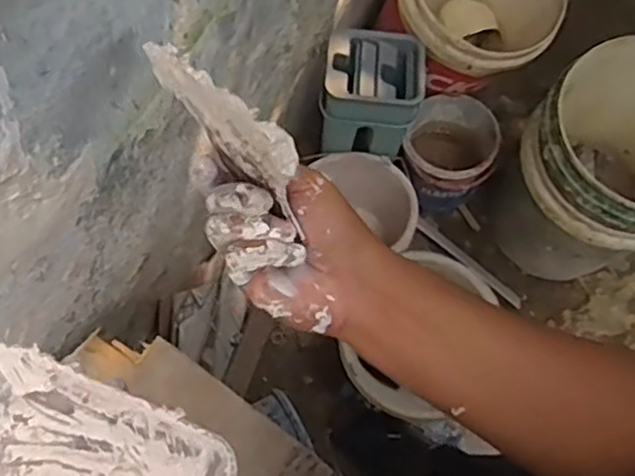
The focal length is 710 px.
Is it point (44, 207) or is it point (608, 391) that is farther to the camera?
point (44, 207)

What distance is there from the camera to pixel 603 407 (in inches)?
16.20

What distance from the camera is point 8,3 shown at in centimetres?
50.3

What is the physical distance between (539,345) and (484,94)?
1499mm

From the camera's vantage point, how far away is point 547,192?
1248 millimetres

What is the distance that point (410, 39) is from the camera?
1.35 metres

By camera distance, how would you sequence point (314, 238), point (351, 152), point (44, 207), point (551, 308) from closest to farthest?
point (314, 238), point (44, 207), point (351, 152), point (551, 308)

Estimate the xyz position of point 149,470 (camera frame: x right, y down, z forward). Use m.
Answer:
(-0.098, 0.134, 0.416)

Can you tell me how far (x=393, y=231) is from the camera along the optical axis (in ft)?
5.36

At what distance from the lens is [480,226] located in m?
1.64

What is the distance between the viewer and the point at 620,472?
41.3 cm

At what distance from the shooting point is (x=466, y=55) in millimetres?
1308

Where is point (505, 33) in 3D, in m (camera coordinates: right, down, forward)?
(0.414, -0.455, 1.580)

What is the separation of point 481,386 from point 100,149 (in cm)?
50.5

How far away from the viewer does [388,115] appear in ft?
4.34

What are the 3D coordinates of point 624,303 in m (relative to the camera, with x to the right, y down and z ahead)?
(0.666, 0.140, 1.608)

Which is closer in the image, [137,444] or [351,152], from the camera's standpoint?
[137,444]

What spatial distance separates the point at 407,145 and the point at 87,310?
74.8 centimetres

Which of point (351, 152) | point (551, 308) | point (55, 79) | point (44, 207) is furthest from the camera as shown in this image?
point (551, 308)

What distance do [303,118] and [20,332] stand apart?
790 millimetres

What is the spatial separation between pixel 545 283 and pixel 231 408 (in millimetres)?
809

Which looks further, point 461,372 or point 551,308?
point 551,308

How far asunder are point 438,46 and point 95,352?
81.7cm
